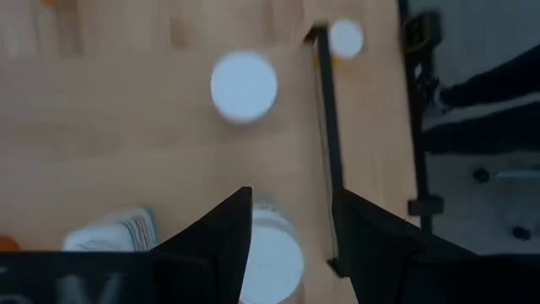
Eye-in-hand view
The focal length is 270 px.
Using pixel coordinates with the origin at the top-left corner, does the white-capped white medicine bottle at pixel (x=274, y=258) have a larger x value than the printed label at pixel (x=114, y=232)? Yes.
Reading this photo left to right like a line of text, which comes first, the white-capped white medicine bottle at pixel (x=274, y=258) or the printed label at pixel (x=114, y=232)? The printed label.
